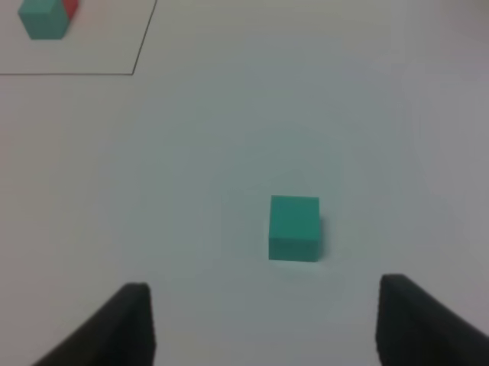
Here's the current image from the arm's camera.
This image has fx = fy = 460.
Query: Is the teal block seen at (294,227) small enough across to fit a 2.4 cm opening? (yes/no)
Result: No.
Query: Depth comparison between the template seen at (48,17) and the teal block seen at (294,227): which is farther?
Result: The farther one is the template.
